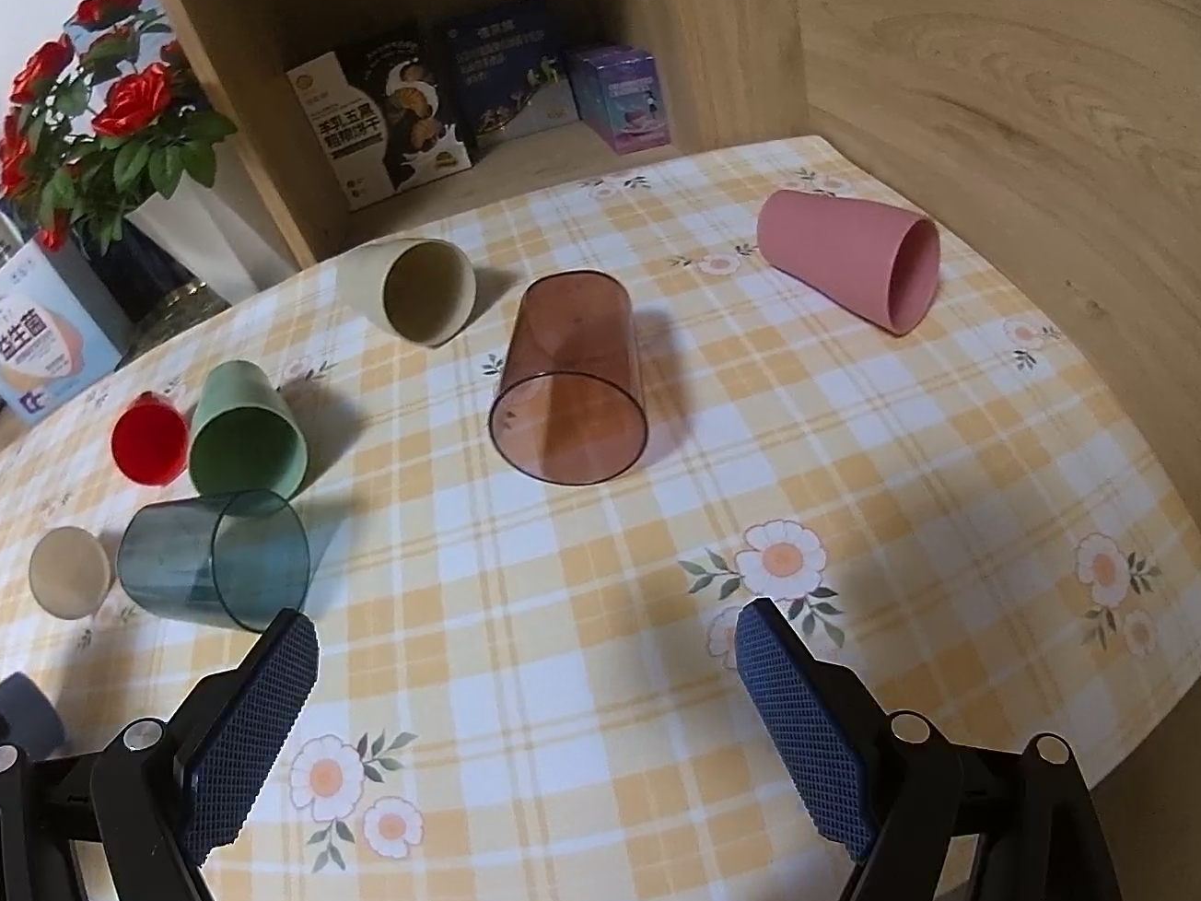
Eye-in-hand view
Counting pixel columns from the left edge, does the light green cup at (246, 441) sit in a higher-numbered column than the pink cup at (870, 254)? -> No.
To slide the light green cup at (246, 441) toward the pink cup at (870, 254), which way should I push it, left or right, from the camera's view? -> Right.
